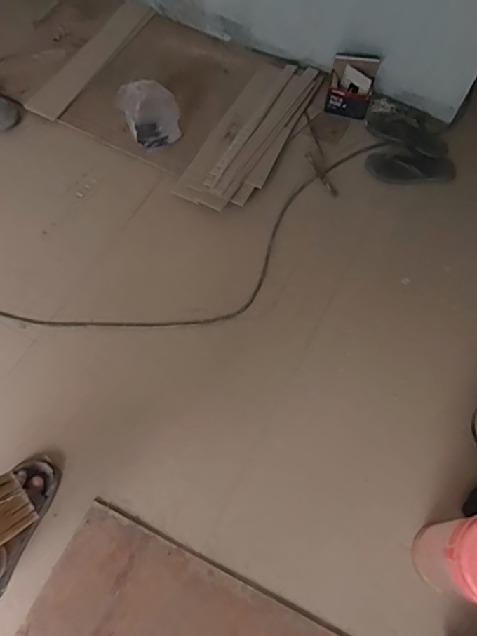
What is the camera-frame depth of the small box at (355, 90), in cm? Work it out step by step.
Edge pixels: (359, 54), (343, 116)
Actual size parallel to the image plane ≈ 19.3 cm
Size in pixels = √((359 - 343)² + (116 - 54)²) = 64 px
Focal length ≈ 490 px
Depth = focal length · actual size / size in pixels = 490 · 19.3 / 64 = 147.8 cm
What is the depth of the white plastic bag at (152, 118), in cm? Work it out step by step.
Edge pixels: (133, 81), (169, 144)
Actual size parallel to the image plane ≈ 20.7 cm
Size in pixels = √((169 - 133)² + (144 - 81)²) = 73 px
Depth = focal length · actual size / size in pixels = 490 · 20.7 / 73 = 138.9 cm
